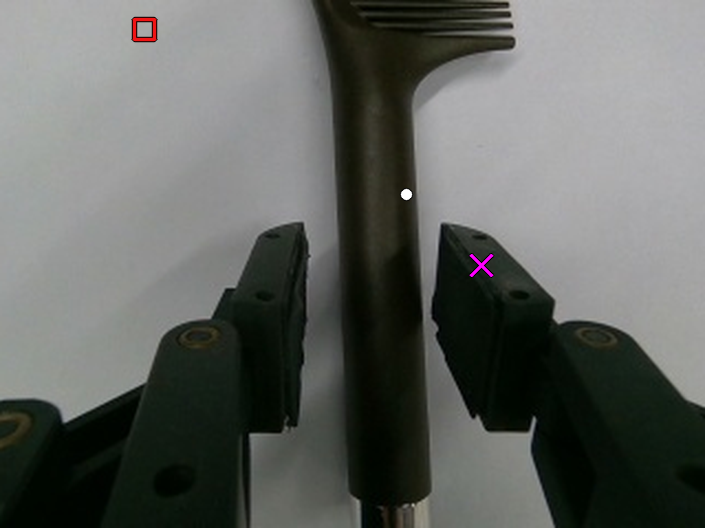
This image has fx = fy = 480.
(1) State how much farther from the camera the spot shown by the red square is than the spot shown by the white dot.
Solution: 0.023 m
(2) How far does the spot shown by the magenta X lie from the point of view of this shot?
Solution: 0.085 m
